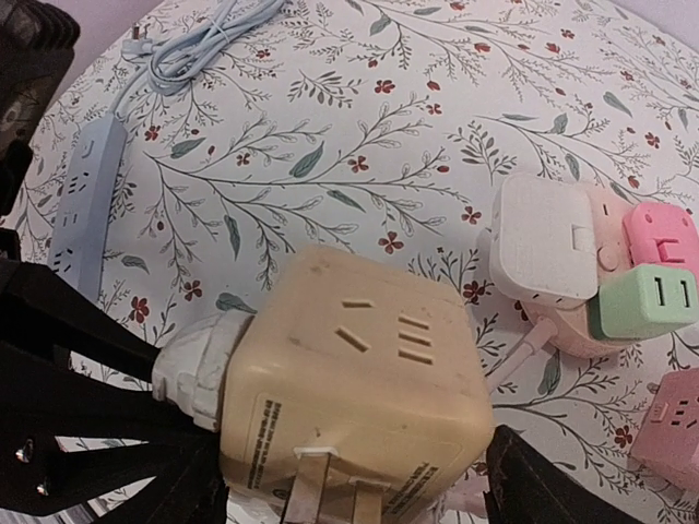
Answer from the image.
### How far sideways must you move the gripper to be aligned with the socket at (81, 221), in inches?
8 left

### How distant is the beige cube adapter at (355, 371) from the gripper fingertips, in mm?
42

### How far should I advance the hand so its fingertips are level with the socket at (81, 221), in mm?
162

